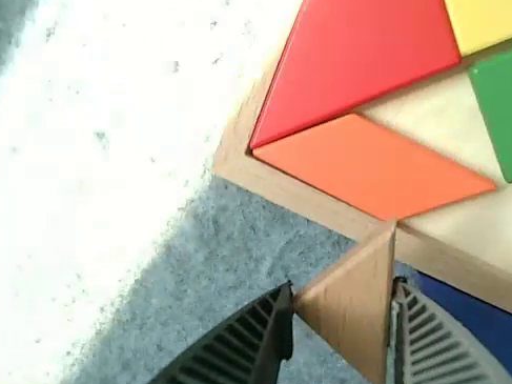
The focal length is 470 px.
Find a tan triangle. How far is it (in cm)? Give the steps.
Location: (354, 312)
Edge pixels: (294, 301), (391, 308)
Apparent size = √((391 − 294)² + (308 − 301)²) = 97 px
Actual size ≈ 2.4 cm
Distance = focal length × actual size ÷ apparent size = 470 × 2.4 ÷ 97 = 11.6 cm
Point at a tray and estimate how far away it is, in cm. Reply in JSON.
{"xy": [307, 192], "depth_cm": 15.2}
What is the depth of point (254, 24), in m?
0.15
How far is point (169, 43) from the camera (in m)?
0.15
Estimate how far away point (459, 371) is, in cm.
8.9
